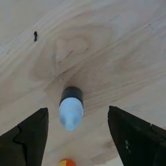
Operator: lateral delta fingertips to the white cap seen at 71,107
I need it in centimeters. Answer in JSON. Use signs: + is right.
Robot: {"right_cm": -0.4}
